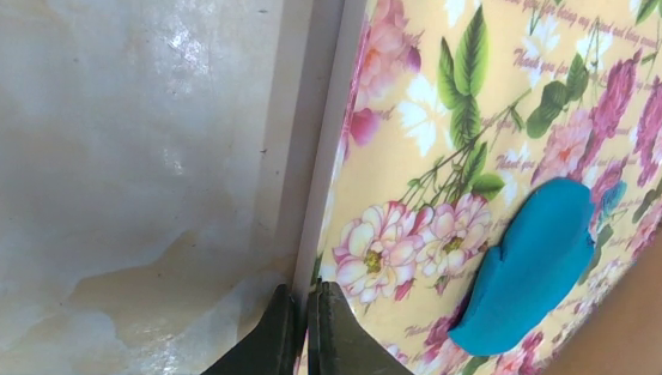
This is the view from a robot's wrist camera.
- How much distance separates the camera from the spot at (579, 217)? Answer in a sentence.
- In camera coordinates, the spot at (579, 217) has a depth of 23.6 cm.
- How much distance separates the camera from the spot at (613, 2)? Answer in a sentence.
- In camera coordinates, the spot at (613, 2) has a depth of 19.4 cm.
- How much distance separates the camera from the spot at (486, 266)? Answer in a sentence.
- In camera coordinates, the spot at (486, 266) has a depth of 20.9 cm.
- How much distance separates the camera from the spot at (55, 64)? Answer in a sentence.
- In camera coordinates, the spot at (55, 64) has a depth of 9.0 cm.
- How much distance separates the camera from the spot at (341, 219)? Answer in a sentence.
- In camera coordinates, the spot at (341, 219) has a depth of 14.7 cm.
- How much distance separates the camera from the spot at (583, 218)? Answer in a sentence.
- In camera coordinates, the spot at (583, 218) has a depth of 23.9 cm.
